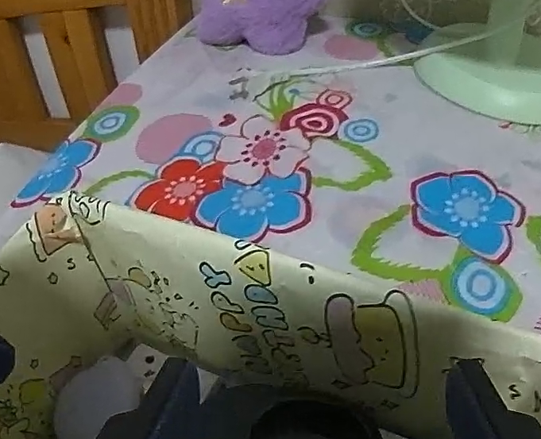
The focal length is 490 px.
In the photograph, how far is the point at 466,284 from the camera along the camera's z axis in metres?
0.253

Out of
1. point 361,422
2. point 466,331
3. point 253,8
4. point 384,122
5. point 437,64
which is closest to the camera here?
point 466,331

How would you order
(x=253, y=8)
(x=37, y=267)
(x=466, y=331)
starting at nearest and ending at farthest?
(x=466, y=331) → (x=37, y=267) → (x=253, y=8)

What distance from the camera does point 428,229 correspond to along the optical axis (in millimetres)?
281

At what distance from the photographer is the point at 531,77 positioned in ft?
1.230

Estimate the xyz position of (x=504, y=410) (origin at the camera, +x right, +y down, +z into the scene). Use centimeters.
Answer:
(4.5, 3.7, 8.2)

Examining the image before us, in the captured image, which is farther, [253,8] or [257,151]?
[253,8]

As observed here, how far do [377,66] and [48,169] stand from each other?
0.997 ft

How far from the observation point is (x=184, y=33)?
518 mm

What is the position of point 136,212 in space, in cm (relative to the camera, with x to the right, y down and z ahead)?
(-4.7, -0.3, 16.8)

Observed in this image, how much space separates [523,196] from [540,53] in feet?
0.671

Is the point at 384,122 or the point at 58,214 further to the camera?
the point at 384,122

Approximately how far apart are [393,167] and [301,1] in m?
0.206

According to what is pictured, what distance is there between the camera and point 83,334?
0.199 meters

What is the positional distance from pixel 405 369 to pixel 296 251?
14.0 centimetres

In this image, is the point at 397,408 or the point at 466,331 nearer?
the point at 466,331

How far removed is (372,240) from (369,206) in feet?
0.093

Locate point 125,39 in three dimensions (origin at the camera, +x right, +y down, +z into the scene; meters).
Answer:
(-0.202, -0.247, 0.621)

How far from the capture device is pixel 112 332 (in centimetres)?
21.5

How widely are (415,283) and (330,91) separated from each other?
20.9cm

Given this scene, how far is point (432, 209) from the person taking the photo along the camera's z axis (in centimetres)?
29.8

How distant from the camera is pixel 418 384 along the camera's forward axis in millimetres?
148

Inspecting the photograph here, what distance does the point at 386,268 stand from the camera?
264 millimetres
